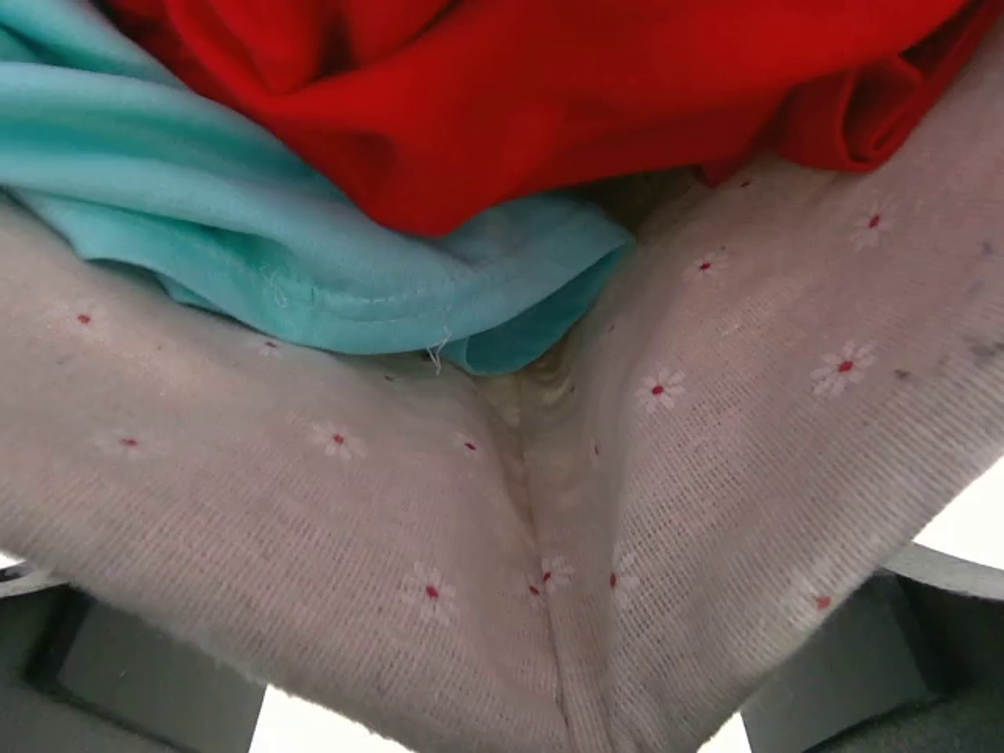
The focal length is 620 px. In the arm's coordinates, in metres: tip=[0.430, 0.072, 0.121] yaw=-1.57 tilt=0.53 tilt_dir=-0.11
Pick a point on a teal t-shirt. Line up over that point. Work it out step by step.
Teal t-shirt: at (316, 236)
Where the gripper would land: (498, 457)
Error right in the picture ~ -0.037 m
Error up in the picture ~ 0.054 m
Picture right, in the arm's axes = (cos(yaw), sin(yaw)) = (cos(-1.57), sin(-1.57)) = (0.001, -1.000)
Picture up, in the arm's axes = (-sin(yaw), cos(yaw)) = (1.000, 0.001)
Move = error right * picture right + error up * picture up = -0.037 * (0.001, -1.000) + 0.054 * (1.000, 0.001) = (0.054, 0.037) m
Goal = tip + move = (0.430, 0.072) + (0.054, 0.037) = (0.484, 0.109) m
Length of the move = sqrt(0.054**2 + 0.037**2) = 0.065 m
Lined up already (within 0.02 m)? 0.065 >= 0.02, so no
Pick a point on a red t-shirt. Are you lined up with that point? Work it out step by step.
Red t-shirt: at (518, 94)
Where the gripper would land: (498, 457)
Error right in the picture ~ 0.003 m
Error up in the picture ~ 0.078 m
Picture right, in the arm's axes = (cos(yaw), sin(yaw)) = (cos(-1.57), sin(-1.57)) = (0.001, -1.000)
Picture up, in the arm's axes = (-sin(yaw), cos(yaw)) = (1.000, 0.001)
Move = error right * picture right + error up * picture up = 0.003 * (0.001, -1.000) + 0.078 * (1.000, 0.001) = (0.078, -0.003) m
Goal = tip + move = (0.430, 0.072) + (0.078, -0.003) = (0.508, 0.069) m
Length of the move = sqrt(0.078**2 + (-0.003)**2) = 0.078 m
Lined up (within 0.02 m)? 0.078 >= 0.02, so no
